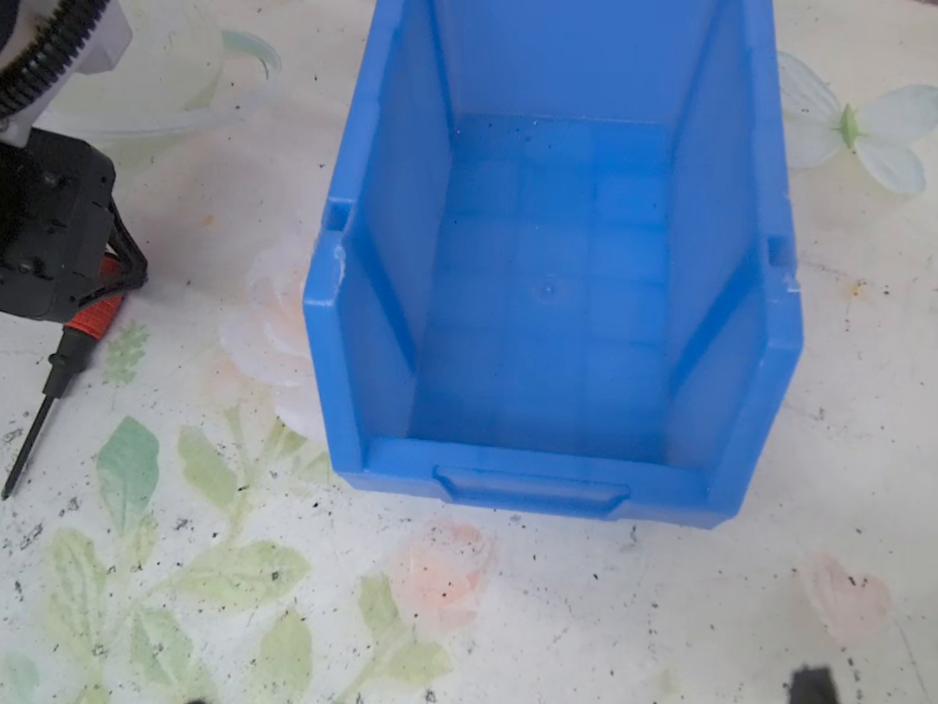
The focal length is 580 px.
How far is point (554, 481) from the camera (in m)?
0.219
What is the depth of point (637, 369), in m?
0.290
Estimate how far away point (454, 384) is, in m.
0.291
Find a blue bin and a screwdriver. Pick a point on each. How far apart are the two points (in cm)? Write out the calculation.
Blue bin: pixel (556, 311), depth: about 30.3 cm
Screwdriver: pixel (78, 358), depth: about 29.6 cm
Difference in the image plane: about 24.6 cm
Depth difference = 30.3 - 29.6 = 0.7 cm
Total distance = sqrt(difference in the image plane^2 + depth difference^2) = sqrt(24.6^2 + 0.7^2) = 24.6 cm
